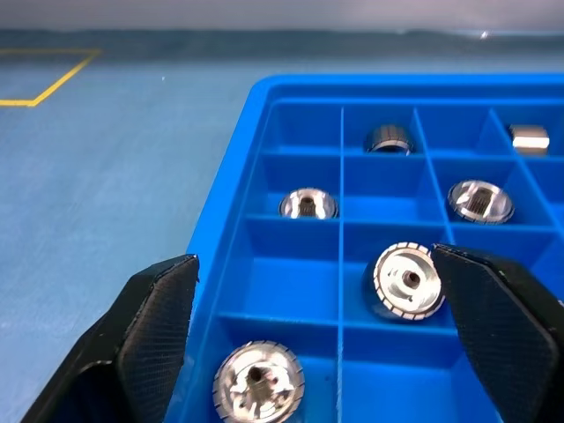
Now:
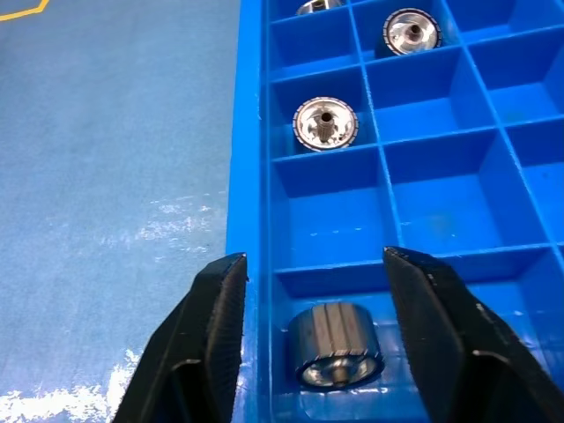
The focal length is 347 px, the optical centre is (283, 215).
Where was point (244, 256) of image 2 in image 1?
on the gripper
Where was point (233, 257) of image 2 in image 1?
on the gripper
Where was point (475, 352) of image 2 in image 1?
on the gripper
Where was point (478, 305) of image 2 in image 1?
on the gripper
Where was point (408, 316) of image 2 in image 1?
on the gripper
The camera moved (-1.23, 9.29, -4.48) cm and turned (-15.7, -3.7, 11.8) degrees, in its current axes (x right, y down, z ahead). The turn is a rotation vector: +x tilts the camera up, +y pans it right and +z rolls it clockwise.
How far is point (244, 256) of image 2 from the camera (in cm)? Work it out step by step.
In image 1: it moves with the camera, so can't triangulate
Estimated depth ≈ 10.1 cm
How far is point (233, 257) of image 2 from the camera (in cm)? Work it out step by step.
In image 1: it moves with the camera, so can't triangulate
Estimated depth ≈ 9.8 cm
